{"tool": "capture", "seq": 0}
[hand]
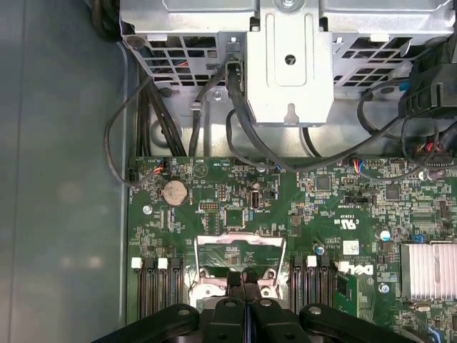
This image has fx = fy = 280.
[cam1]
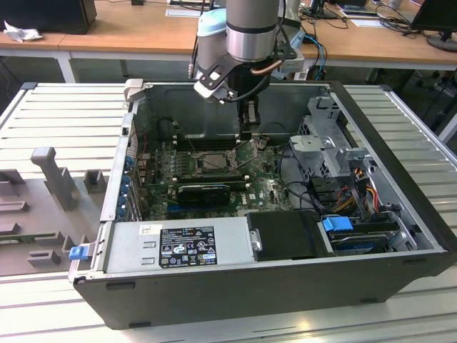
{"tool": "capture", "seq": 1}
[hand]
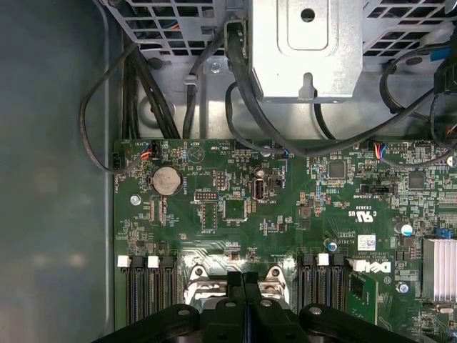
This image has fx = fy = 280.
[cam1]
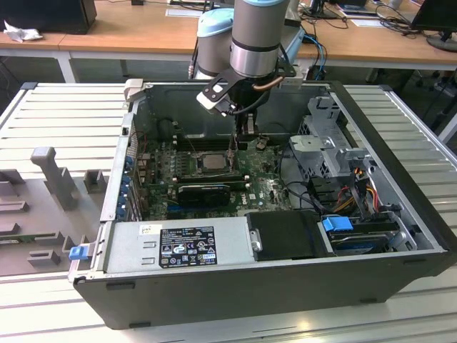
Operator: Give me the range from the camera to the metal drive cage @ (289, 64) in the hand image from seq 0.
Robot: 15.9 centimeters.
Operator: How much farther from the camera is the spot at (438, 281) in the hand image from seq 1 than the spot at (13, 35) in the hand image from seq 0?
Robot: 9.1 centimeters.
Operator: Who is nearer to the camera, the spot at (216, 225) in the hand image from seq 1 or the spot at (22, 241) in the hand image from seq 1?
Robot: The spot at (22, 241) in the hand image from seq 1.
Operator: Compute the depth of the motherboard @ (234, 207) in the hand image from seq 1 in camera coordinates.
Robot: 20.6 centimeters.
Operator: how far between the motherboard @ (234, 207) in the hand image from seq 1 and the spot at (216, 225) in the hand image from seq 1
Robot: 1.9 centimeters.
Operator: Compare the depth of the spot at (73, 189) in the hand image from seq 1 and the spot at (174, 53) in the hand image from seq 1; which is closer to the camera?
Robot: The spot at (73, 189) in the hand image from seq 1.
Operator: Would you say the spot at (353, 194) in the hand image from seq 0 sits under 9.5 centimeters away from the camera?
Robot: No.
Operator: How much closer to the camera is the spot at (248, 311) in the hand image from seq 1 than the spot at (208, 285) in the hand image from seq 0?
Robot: 11.1 centimeters.
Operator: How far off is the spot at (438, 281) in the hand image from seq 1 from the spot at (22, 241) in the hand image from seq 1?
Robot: 25.0 centimeters.
